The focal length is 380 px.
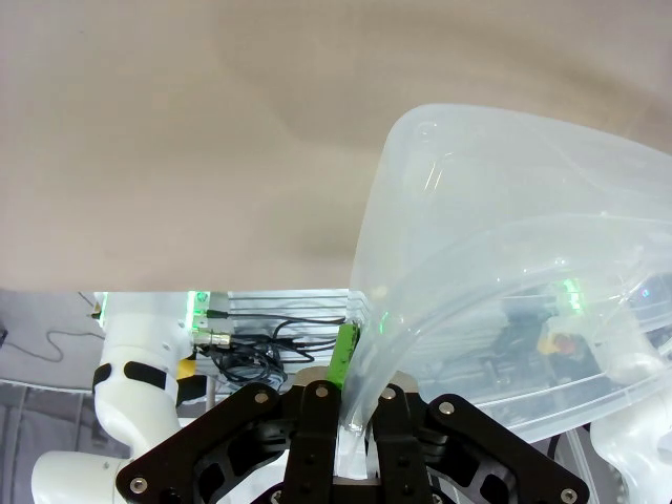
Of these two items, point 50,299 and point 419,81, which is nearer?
point 419,81

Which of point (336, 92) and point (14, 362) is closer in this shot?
point (336, 92)

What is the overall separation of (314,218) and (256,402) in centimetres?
23.3

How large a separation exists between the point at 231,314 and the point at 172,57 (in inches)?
18.89

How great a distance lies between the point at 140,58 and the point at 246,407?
0.726 ft

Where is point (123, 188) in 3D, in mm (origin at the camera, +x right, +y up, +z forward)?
(-171, 56, 271)

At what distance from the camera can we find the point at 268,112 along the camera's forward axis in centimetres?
24.6

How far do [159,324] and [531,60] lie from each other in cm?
50.7

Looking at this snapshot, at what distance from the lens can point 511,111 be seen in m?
0.254

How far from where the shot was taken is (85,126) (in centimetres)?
22.4

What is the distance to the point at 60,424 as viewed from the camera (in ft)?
7.733

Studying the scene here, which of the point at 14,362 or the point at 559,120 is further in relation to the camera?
the point at 14,362

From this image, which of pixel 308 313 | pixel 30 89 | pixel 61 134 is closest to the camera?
pixel 30 89

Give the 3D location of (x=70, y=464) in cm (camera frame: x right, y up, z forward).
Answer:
(-30.6, -23.9, 31.5)

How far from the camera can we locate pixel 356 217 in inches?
12.94

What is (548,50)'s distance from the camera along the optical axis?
0.730 feet

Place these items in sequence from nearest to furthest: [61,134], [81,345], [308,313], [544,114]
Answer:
[61,134]
[544,114]
[308,313]
[81,345]

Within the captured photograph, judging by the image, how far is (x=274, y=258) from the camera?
354 mm

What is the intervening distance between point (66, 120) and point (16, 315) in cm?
237.1

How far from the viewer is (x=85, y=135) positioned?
230 millimetres

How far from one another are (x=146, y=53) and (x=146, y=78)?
0.059 feet

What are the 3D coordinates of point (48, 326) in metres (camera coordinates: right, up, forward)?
(-1.750, -0.418, 1.828)

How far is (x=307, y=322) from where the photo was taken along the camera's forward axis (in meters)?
0.684
